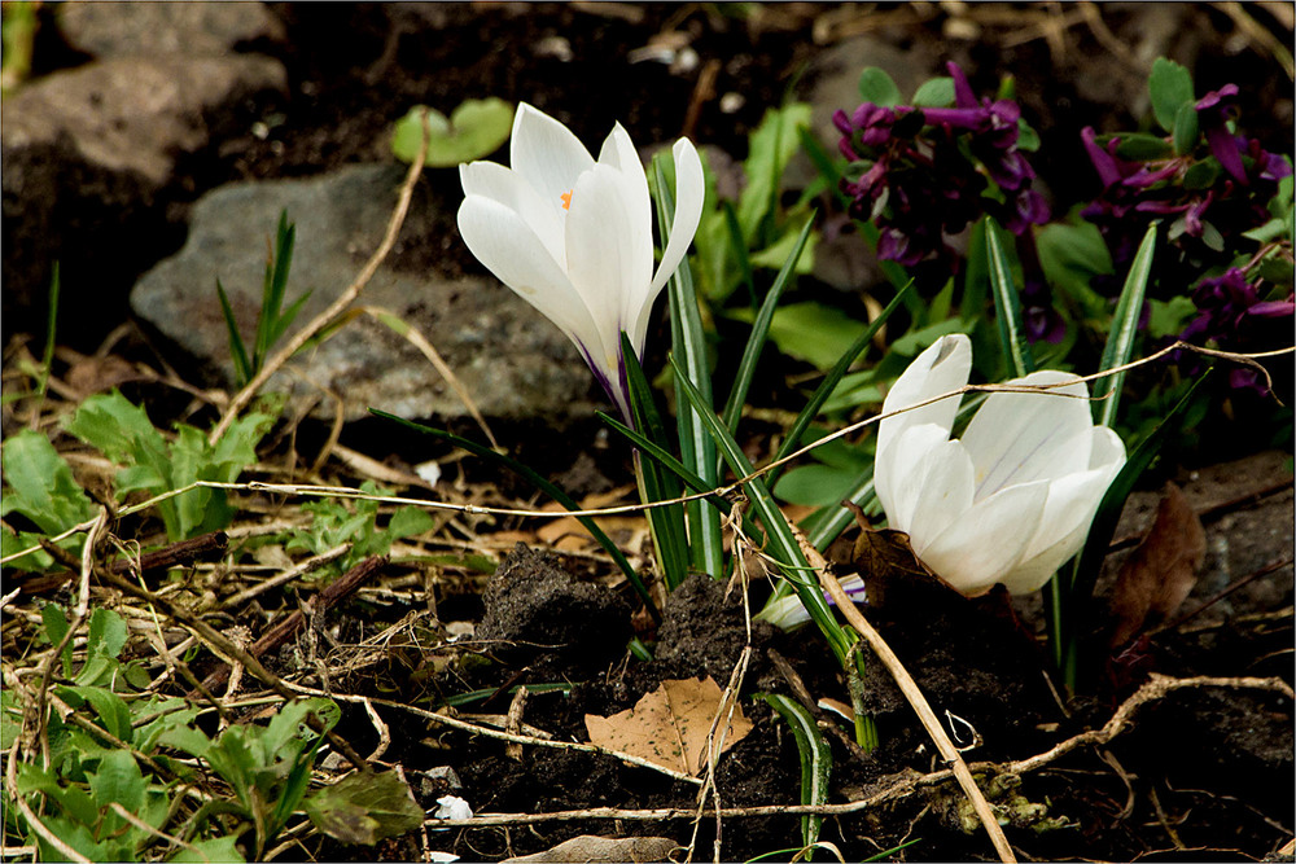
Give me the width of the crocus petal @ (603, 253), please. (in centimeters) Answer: Approximately 1.6cm
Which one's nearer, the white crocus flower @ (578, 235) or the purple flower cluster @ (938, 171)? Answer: The white crocus flower
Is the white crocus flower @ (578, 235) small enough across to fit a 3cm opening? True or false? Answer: False
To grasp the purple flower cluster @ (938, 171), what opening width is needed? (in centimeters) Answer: Approximately 4.4cm
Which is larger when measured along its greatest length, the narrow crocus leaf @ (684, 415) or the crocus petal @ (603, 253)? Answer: The narrow crocus leaf
